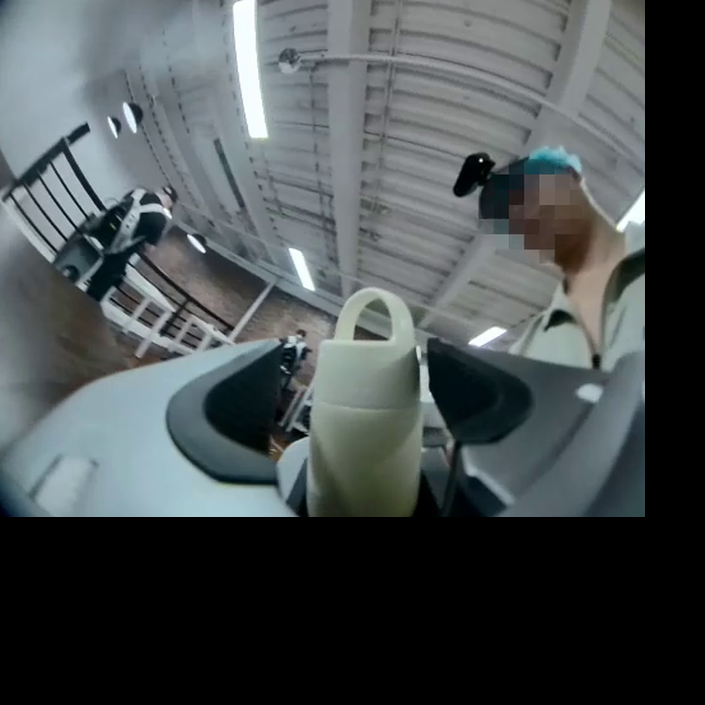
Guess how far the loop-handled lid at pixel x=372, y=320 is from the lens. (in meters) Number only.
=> 3.85
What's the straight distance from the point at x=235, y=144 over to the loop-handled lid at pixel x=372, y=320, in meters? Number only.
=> 3.95
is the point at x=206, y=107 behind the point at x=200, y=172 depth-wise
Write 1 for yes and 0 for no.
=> 0
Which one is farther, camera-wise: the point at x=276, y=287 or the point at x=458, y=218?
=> point at x=276, y=287
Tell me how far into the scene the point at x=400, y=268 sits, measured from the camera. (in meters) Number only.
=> 2.73
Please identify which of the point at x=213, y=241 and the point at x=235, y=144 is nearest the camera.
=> point at x=235, y=144
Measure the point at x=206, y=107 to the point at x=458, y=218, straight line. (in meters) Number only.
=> 3.81
